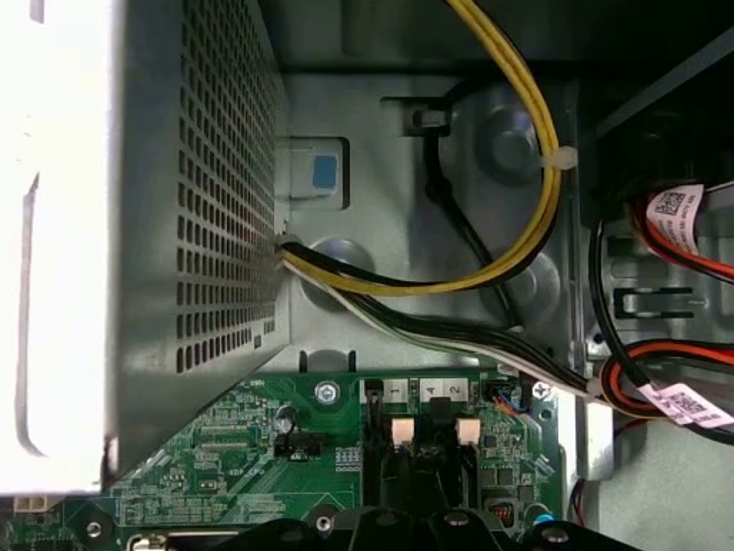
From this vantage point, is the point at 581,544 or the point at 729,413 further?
the point at 729,413

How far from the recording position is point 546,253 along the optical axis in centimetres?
20.7

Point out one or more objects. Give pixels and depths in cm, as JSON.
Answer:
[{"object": "pale slot latches", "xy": [401, 433], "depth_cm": 17.6}, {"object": "perforated power-supply wall", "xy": [204, 124], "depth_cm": 8.6}]

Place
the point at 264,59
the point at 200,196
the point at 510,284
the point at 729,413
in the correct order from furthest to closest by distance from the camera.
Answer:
the point at 510,284 > the point at 264,59 > the point at 729,413 > the point at 200,196

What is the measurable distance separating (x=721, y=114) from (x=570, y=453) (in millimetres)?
125

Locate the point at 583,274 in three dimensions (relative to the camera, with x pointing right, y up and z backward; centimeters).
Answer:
(7.8, 0.0, -20.3)

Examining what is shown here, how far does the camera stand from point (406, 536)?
99 mm

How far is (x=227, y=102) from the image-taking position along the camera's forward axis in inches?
3.95

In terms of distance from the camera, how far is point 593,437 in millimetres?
200

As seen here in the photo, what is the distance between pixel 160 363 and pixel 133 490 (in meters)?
0.150

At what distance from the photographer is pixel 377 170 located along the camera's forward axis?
0.679 ft

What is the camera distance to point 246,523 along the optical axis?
0.622ft

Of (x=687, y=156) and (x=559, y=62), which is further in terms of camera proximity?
(x=559, y=62)

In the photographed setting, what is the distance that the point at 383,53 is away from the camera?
0.620 feet

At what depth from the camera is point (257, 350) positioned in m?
0.134

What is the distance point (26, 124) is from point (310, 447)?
0.513ft

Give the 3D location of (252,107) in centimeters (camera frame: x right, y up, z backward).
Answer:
(-2.6, 3.8, -12.8)

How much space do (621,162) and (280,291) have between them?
0.114 m
